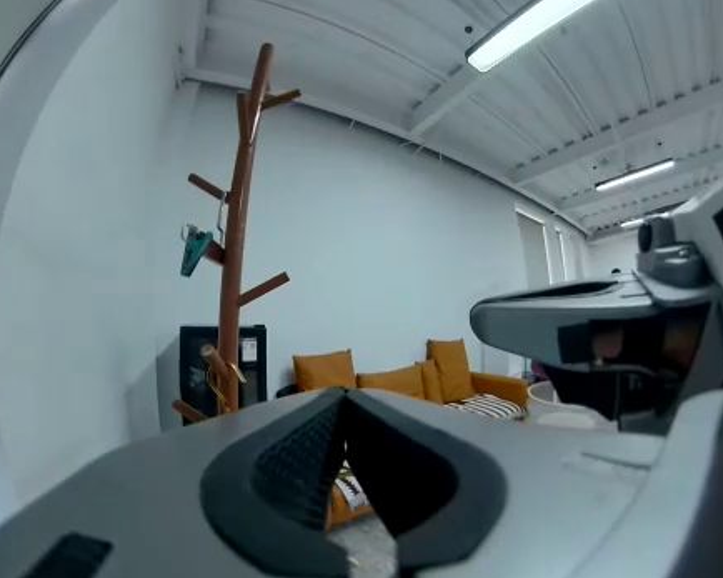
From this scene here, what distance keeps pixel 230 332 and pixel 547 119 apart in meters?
3.409

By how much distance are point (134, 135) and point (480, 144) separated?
3.272 m

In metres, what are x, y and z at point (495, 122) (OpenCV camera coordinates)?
(1.478, -1.737, 2.215)

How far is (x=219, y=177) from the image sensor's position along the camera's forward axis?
1366 mm

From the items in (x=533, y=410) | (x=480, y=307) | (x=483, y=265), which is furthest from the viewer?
(x=483, y=265)

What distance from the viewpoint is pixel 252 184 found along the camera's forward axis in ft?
4.866

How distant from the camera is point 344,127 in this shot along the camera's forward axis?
1.917 m

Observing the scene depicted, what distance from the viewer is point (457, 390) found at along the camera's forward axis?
1982 millimetres

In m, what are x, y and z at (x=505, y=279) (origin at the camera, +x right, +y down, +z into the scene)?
(1.795, -0.101, 2.950)

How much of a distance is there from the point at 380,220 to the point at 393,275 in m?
0.461

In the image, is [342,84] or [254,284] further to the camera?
[342,84]

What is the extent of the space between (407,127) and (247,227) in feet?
5.725

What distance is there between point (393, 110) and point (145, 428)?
3037 mm

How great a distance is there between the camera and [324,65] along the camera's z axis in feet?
4.809

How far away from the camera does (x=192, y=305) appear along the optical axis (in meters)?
1.250

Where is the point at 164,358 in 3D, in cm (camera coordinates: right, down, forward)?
(-107.2, 41.1, 113.1)

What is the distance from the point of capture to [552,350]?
0.384 ft

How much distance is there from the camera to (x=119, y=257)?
32.04 inches

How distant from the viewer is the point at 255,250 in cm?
146.8

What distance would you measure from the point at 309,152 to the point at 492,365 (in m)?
2.639

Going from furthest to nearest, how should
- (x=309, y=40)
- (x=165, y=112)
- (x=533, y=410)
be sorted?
1. (x=533, y=410)
2. (x=309, y=40)
3. (x=165, y=112)

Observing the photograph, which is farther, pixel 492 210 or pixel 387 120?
pixel 492 210

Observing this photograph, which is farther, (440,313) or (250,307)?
(440,313)
